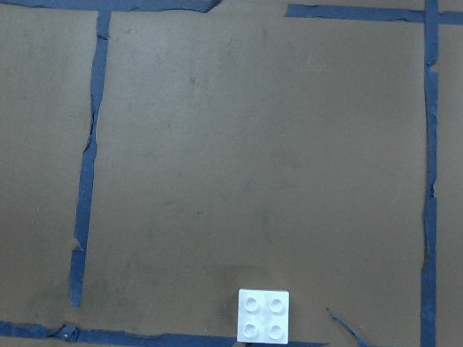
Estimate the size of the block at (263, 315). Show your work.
Actual size ≈ 3.2 cm
Edge pixels: (262, 343), (264, 290)
Size in pixels = √((264 − 262)² + (343 − 290)²) = 53 px
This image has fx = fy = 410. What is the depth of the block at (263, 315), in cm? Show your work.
Distance = focal length × actual size / size in pixels = 410 × 3.2 / 53 = 24.8 cm
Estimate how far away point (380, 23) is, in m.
0.298
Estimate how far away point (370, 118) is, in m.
0.291
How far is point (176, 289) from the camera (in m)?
0.281
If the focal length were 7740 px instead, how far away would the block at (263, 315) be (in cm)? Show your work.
Distance = focal length × actual size / size in pixels = 7740 × 3.2 / 53 = 467.3 cm
